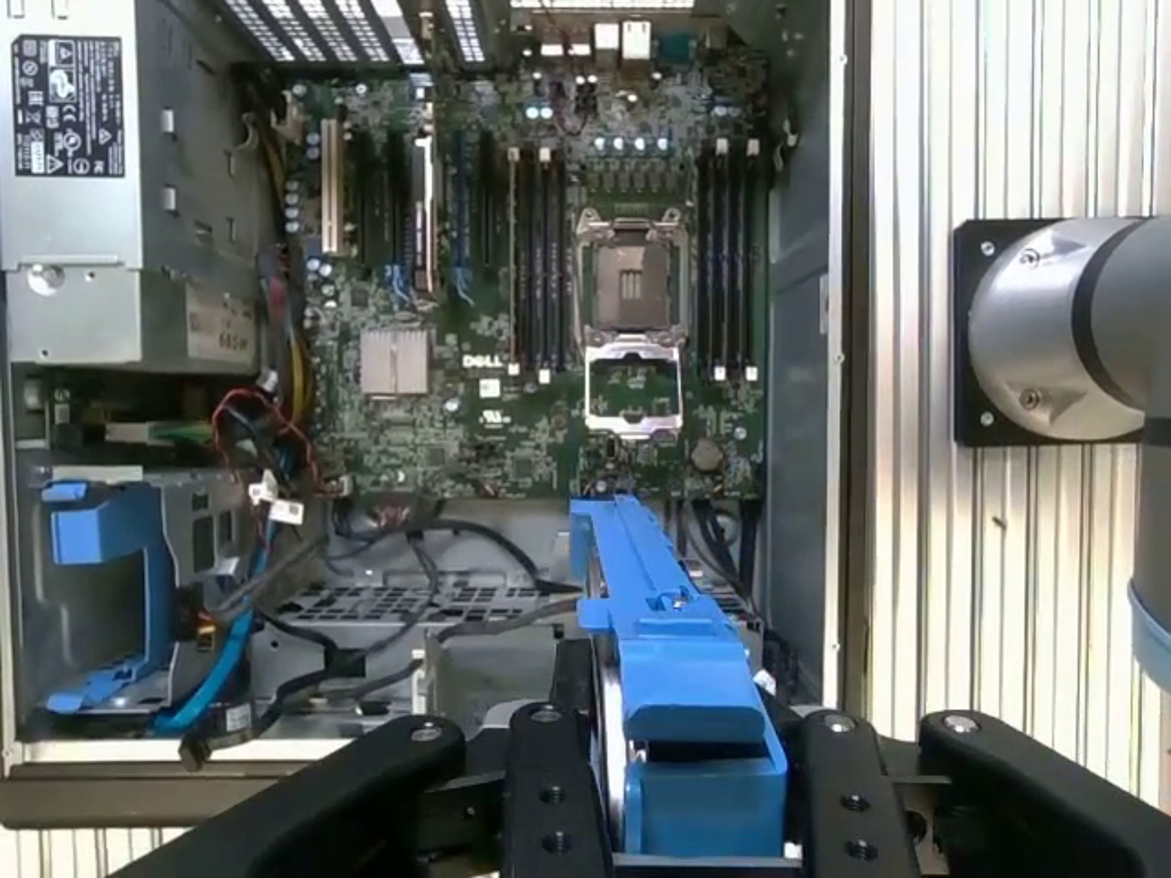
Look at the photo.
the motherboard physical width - 12.2 in.
